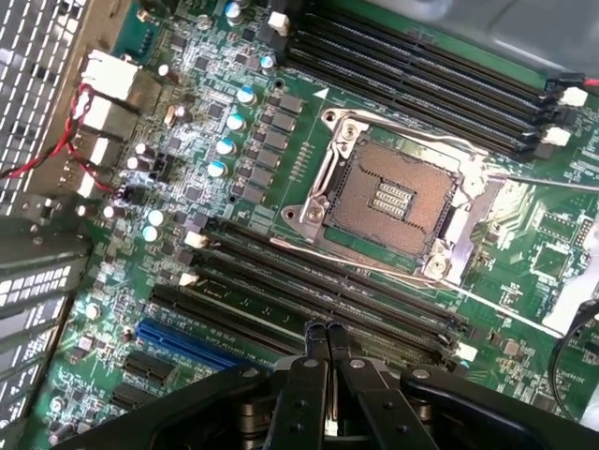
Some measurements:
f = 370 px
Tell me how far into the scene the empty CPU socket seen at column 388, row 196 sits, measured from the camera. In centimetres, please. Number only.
19.6
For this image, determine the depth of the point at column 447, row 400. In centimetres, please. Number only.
9.1
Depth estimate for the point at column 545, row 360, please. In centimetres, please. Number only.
19.7
